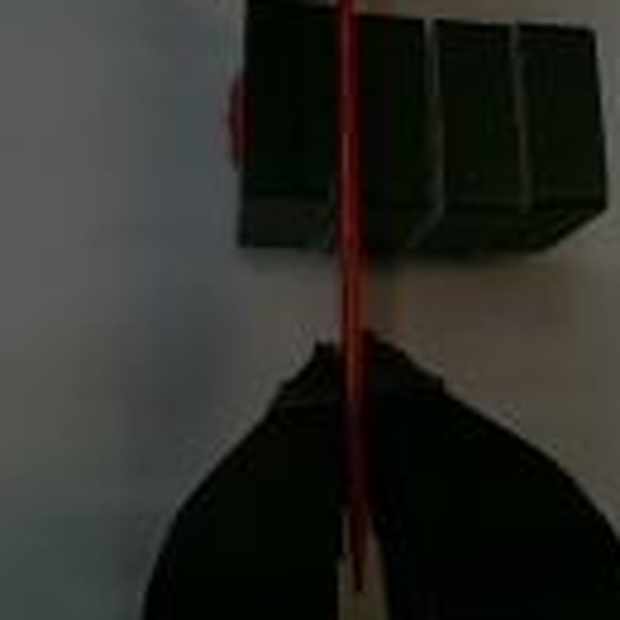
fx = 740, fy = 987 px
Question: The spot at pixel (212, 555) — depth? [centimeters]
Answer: 7.8 centimeters

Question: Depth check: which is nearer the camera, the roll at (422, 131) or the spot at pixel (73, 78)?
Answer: the roll at (422, 131)

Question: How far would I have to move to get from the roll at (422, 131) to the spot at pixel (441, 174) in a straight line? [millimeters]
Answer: 8 millimeters

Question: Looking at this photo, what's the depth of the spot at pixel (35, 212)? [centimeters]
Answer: 18.0 centimeters

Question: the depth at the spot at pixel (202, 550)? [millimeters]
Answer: 79 millimeters

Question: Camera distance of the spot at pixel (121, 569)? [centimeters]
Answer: 16.8 centimeters

